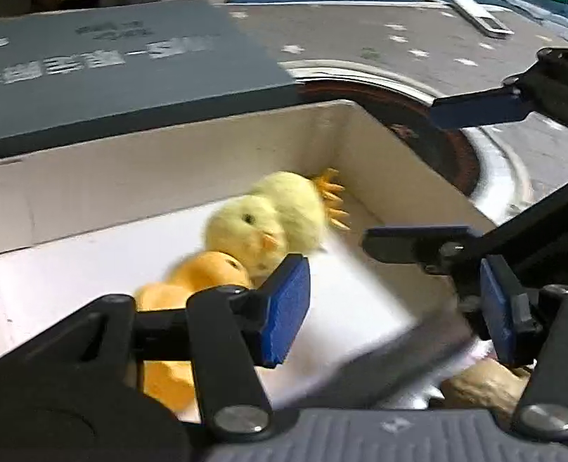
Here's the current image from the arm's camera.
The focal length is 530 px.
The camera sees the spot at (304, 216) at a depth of 30.6 cm.
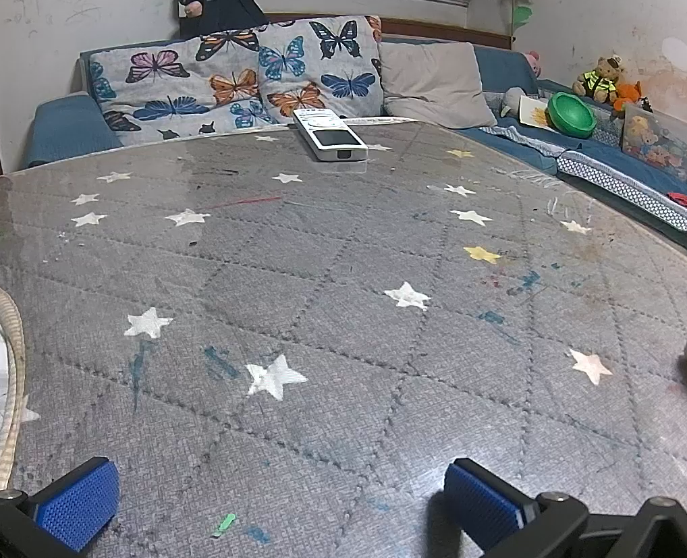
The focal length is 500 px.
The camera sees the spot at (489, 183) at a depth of 41.8 cm.
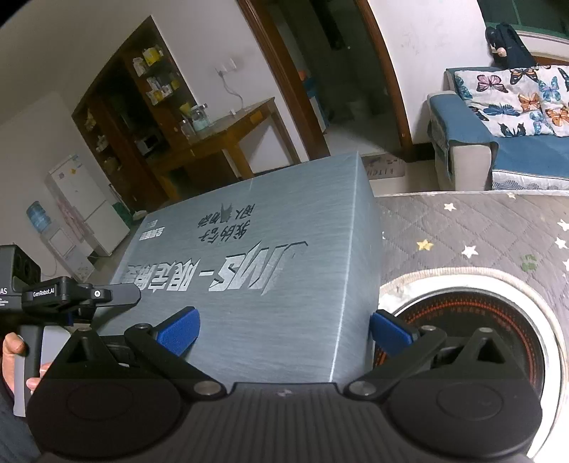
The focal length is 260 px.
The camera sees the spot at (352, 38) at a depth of 246.4 cm.
